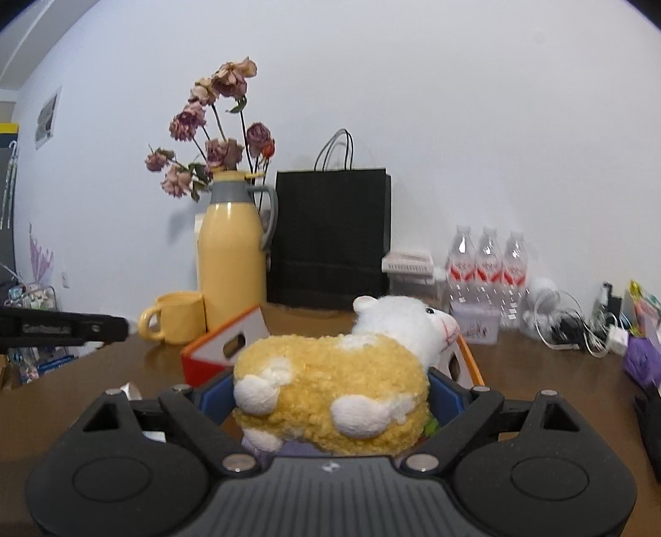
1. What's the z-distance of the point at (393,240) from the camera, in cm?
72 centimeters
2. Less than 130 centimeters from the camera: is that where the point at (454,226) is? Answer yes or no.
yes
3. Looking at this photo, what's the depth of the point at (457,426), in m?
0.07 meters
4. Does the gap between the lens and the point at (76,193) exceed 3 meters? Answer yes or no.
no
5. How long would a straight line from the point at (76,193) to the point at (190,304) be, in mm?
1213 millimeters
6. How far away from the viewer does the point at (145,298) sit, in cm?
101 centimeters
